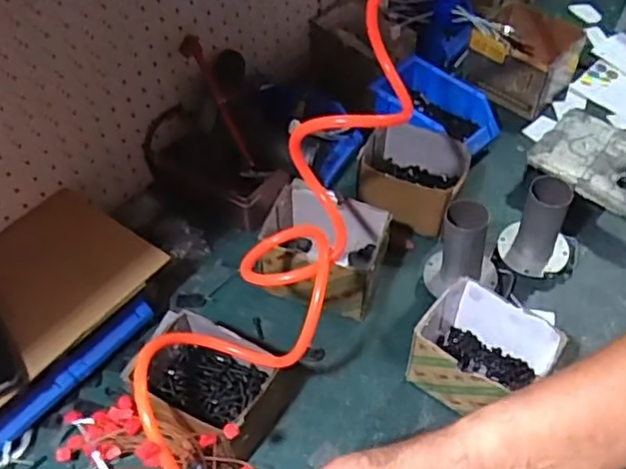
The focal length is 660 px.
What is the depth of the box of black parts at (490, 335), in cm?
76.8
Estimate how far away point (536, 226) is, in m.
0.830
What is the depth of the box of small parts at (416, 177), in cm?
93.1
